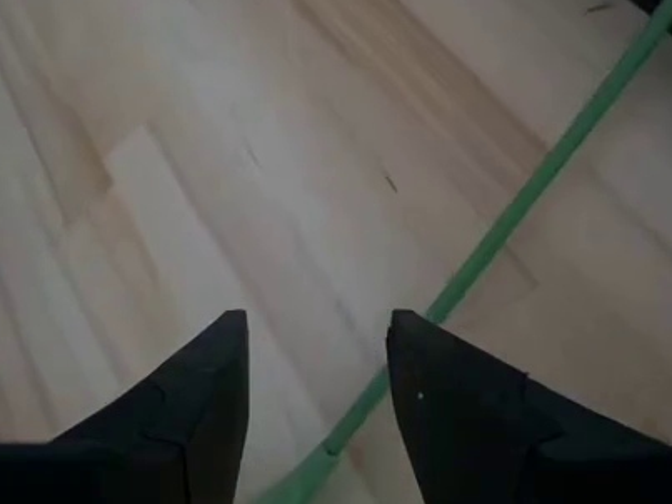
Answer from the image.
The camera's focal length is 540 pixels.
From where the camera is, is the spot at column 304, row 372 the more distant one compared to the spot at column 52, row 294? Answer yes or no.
No.
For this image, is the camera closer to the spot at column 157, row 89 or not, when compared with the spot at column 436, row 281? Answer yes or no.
No.
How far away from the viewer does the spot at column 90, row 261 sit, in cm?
Approx. 18.9 centimeters.
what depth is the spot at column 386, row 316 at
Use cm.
Approx. 15.1 centimeters.
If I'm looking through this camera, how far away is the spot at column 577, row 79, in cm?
Approx. 14.3 centimeters.
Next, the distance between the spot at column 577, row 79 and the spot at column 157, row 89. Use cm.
Approx. 13.5 centimeters.
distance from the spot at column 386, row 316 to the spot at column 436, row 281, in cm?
Approx. 1.6 centimeters.
